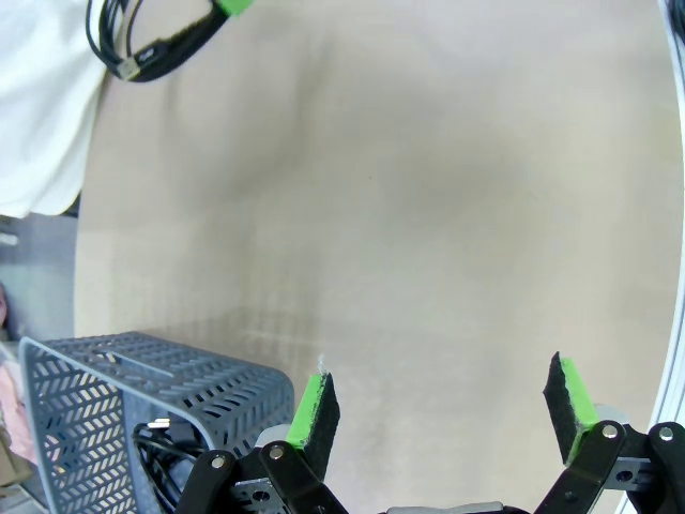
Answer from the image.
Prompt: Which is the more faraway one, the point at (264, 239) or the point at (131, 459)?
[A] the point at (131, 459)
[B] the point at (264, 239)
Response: A

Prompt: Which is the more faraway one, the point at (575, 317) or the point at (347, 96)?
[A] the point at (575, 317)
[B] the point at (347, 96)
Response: B

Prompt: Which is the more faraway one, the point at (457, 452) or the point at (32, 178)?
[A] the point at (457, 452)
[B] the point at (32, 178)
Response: B

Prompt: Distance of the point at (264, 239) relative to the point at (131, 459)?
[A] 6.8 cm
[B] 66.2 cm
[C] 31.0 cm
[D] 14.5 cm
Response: C

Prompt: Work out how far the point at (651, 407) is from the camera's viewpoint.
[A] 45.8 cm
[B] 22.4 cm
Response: B

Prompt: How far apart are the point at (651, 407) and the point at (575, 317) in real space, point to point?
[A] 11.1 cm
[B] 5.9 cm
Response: A

